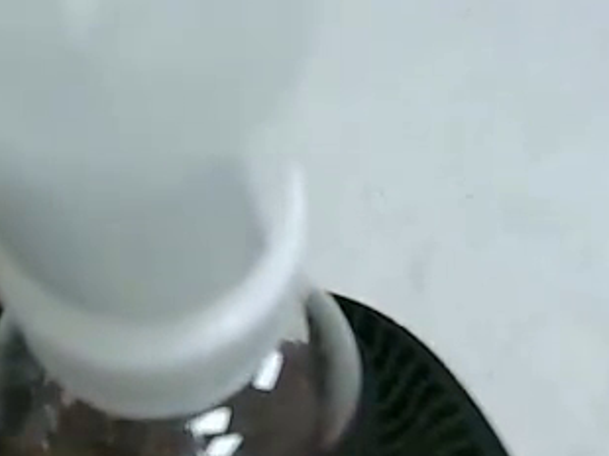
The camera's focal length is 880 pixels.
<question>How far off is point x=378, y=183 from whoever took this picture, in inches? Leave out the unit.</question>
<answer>8.7</answer>
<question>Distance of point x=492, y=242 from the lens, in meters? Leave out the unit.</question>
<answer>0.212</answer>
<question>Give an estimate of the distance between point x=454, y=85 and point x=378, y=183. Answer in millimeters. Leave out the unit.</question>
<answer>40</answer>
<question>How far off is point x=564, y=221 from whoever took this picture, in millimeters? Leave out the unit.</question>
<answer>216</answer>
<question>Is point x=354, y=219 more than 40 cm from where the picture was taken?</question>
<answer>Nope</answer>
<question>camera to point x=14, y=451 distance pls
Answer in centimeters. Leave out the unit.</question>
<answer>10.5</answer>
